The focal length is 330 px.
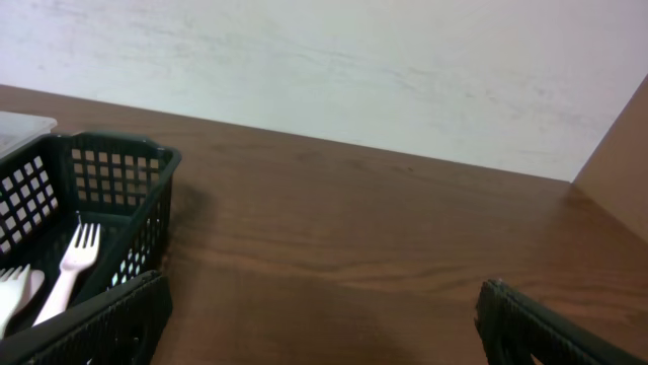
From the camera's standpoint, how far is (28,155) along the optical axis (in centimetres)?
28.0

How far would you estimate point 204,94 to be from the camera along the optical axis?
0.575m

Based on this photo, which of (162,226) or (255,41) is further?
(255,41)

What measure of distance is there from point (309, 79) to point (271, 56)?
7.2cm

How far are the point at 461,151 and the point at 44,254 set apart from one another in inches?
24.91

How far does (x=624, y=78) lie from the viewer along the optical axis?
56.7 cm

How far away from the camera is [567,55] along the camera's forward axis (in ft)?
1.792

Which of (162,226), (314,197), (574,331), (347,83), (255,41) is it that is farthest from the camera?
(347,83)

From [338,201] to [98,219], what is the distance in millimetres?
278

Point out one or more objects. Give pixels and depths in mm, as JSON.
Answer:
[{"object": "black basket", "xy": [101, 173], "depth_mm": 329}]

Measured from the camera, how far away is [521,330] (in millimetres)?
75

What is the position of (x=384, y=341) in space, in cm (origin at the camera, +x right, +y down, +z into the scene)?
(5.4, 13.7, 28.0)

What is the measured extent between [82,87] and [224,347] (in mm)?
549

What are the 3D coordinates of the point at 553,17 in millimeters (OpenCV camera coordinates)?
(370, -260, 518)

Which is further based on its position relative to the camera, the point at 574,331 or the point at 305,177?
the point at 305,177

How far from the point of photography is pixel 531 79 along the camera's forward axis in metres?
0.565

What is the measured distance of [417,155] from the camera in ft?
2.085

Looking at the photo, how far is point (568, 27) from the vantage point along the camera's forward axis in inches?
20.71
